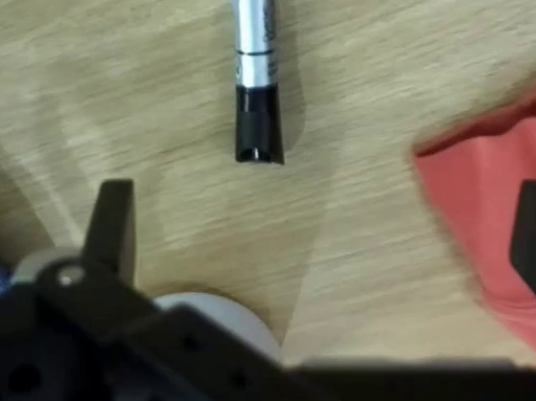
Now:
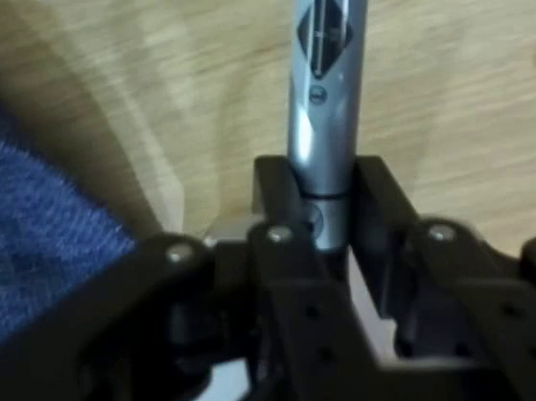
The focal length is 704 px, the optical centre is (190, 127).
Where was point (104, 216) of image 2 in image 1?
hidden
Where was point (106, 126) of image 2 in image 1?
[34, 216]
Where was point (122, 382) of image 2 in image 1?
on the gripper
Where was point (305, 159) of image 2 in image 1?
moved
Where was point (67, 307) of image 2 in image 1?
on the gripper
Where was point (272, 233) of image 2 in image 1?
on the gripper
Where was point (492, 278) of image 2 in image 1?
on the gripper
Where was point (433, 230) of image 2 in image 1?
on the gripper
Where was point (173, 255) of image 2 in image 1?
on the gripper
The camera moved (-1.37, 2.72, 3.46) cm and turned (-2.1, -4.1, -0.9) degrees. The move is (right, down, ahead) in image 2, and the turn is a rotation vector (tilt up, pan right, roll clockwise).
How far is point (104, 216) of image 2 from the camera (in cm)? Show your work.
Match in image 1: hidden, so can't triangulate
Estimated depth ≈ 27.0 cm
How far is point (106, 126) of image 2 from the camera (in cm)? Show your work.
Match in image 1: (34, 216)
Lens distortion: small
Without the rotation = (34, 216) rotated by (2.1, 4.1, 0.9) degrees = (85, 187)
Shift in y = 187 − 126 = 61 px
Pixels from centre = 187 − 127 = 60 px
Depth = (focal length × move down − pixels from centre × move ahead) / shift = (704 × 2.72 − 60 × 3.46) / 61 = (1914.88 − 207.6) / 61 = 1707.28 / 61 = 28.0 cm
